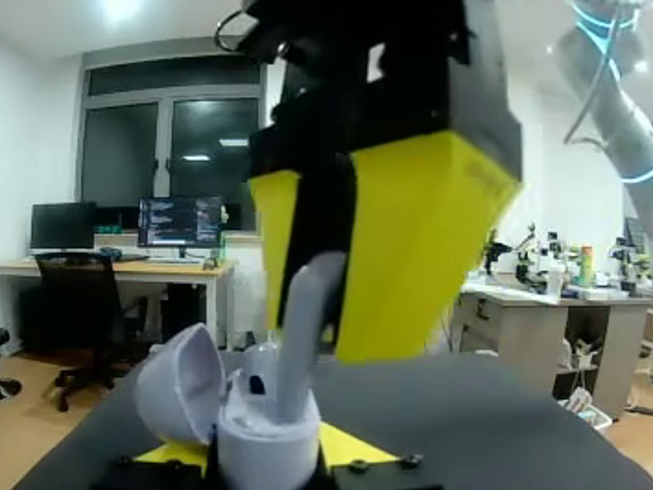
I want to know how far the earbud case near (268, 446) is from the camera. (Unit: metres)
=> It's roughly 0.07 metres from the lens.
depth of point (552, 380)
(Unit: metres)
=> Looks like 1.48 metres.
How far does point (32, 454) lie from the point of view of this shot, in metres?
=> I'd say 1.12 metres.
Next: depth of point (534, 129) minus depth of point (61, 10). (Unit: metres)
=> Point (534, 129) sits 1.00 metres further back.
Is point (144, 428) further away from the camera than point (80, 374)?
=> No.
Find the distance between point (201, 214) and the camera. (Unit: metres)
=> Point (201, 214) sits about 2.46 metres away.
